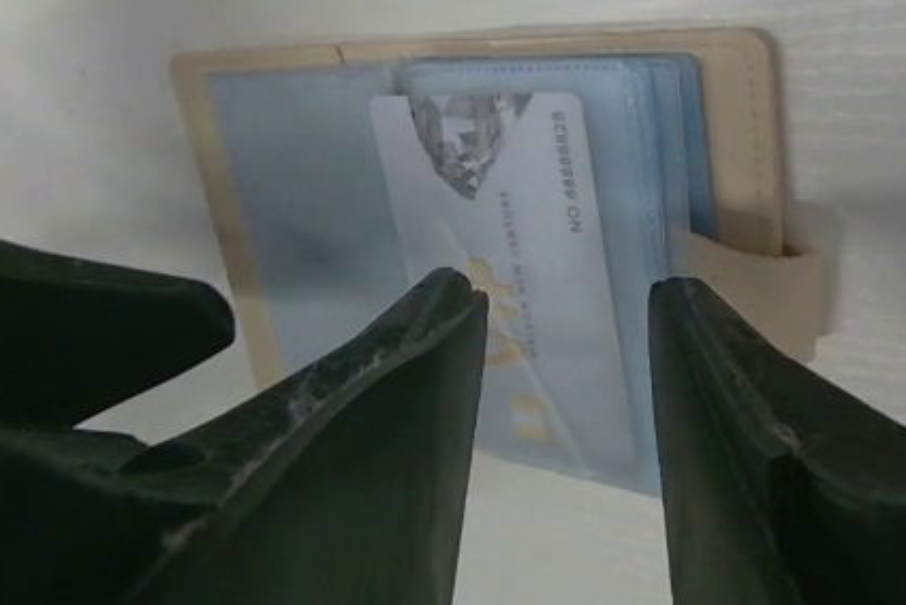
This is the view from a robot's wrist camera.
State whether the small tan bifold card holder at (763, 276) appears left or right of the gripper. From what I can see, right.
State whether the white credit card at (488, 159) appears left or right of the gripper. From what I can see, left.
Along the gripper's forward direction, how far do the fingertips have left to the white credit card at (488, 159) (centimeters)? Around 5.2 cm to go.
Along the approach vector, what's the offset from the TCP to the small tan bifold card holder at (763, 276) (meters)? 0.017 m.
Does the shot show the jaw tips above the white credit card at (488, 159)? No.
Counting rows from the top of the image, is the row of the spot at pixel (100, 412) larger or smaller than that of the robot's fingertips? The row number is larger for the spot at pixel (100, 412).
